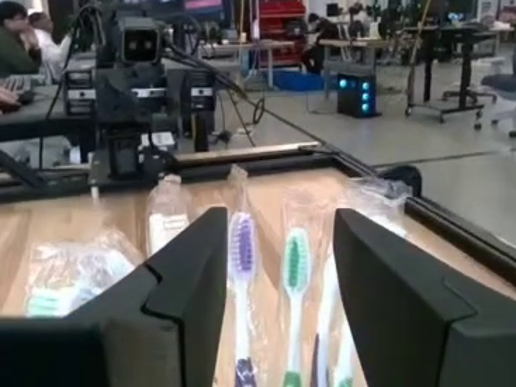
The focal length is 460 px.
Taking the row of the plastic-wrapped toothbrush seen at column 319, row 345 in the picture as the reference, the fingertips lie above it.
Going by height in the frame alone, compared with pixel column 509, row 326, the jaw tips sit higher.
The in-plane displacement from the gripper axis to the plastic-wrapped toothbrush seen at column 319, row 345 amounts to 24 mm to the right and 90 mm down.
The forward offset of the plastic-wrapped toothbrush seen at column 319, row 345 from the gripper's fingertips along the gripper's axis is 56 mm.
